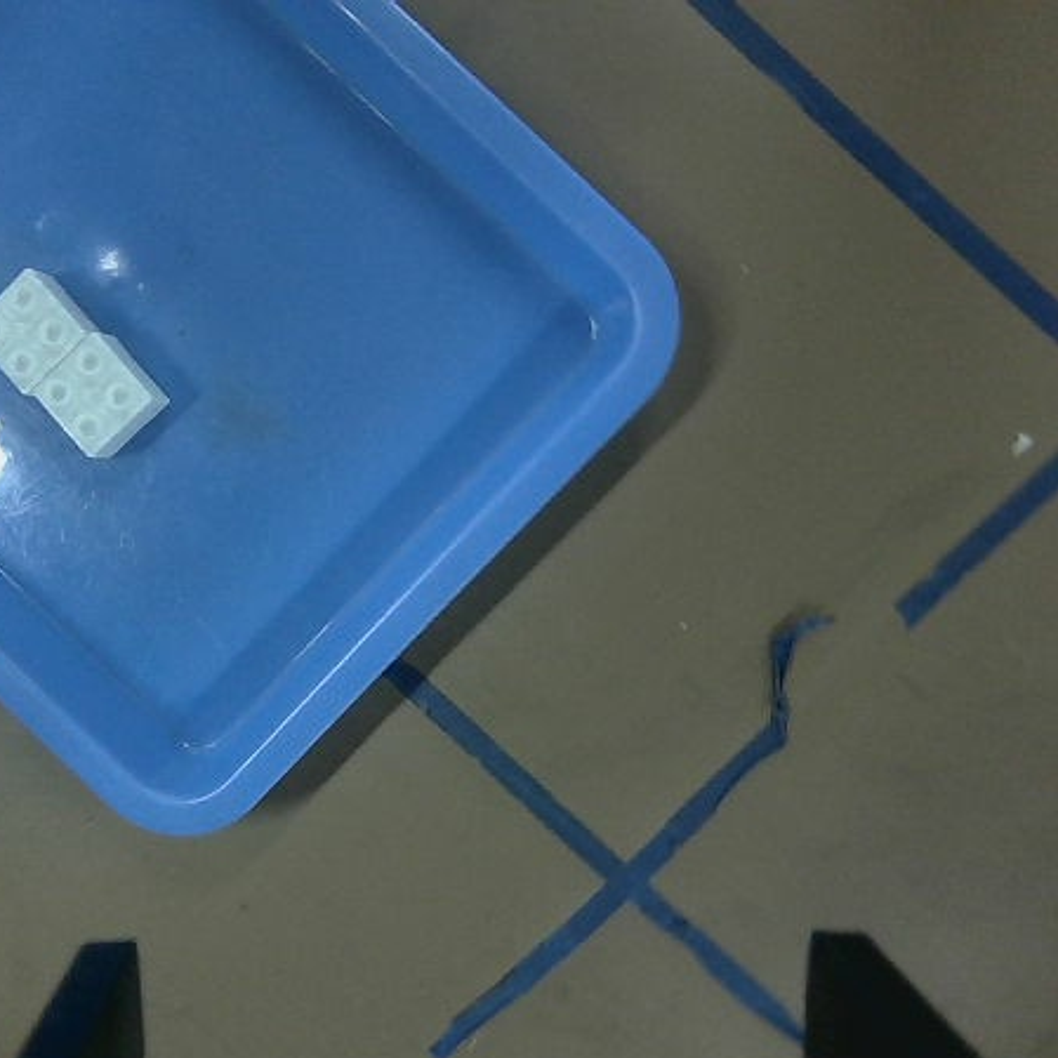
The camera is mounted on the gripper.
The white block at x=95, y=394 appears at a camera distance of 38.6 cm.
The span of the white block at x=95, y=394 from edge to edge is 3.4 cm.
